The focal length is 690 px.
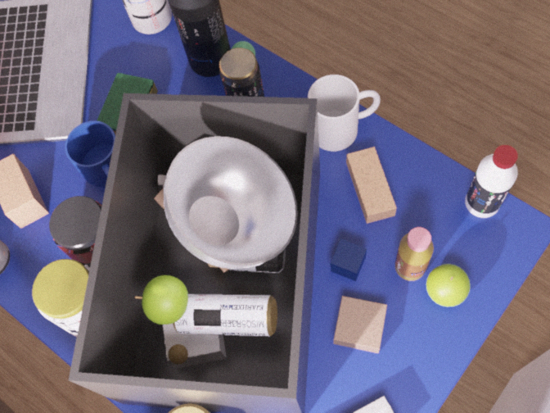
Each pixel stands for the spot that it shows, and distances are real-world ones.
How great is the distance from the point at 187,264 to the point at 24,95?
1.411ft

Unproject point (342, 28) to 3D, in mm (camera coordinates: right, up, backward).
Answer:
(220, 580, -2258)

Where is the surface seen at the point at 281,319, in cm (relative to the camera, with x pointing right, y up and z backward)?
(1.0, -16.5, -101.3)

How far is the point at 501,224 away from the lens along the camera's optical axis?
104.5 cm

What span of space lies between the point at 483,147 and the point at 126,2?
1.253 metres

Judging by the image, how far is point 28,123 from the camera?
3.828 feet

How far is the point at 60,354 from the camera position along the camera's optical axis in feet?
3.351

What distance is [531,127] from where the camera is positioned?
2066mm

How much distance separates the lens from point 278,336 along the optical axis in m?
1.003

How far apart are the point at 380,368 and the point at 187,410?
28.2 centimetres

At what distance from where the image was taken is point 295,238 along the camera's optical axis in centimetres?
106.0

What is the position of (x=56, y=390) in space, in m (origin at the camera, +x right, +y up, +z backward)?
(-0.595, -0.501, -1.875)

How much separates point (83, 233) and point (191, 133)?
209mm

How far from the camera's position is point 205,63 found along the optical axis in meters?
1.151

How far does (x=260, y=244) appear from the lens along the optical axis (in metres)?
0.920

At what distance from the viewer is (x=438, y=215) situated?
1.059 m

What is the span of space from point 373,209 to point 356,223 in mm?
42

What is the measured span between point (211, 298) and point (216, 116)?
0.810ft
